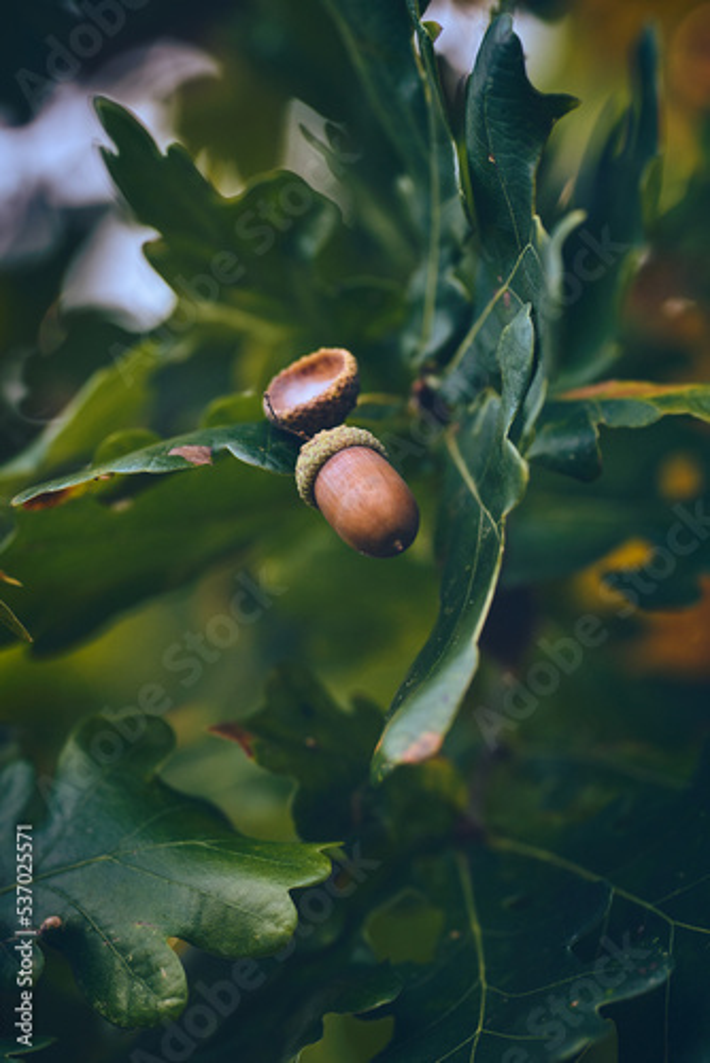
Question: The pair of acorns: how wide?
Options: 29 mm | 16 mm
Answer: 16 mm

Question: I'd like the real length of the pair of acorns, please.
Options: 38 mm | 73 mm
Answer: 38 mm

Question: how wide would u say the acorn cap at (313, 392) is
In millimeters, please.
Answer: 19 mm

